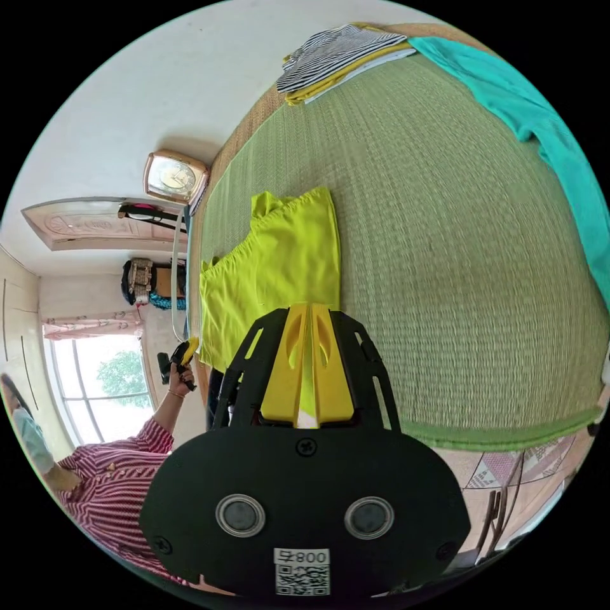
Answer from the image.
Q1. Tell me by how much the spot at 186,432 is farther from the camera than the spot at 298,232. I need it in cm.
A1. The spot at 186,432 sits 191.7 centimetres further back.

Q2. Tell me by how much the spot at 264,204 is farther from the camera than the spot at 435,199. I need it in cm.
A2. The spot at 264,204 sits 13.2 centimetres further back.

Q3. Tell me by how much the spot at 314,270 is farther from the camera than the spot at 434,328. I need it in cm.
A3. The spot at 314,270 sits 8.3 centimetres further back.

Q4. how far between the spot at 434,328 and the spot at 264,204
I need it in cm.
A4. Best guess: 29.2 centimetres.

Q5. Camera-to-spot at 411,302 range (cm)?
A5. Depth: 15.4 centimetres.

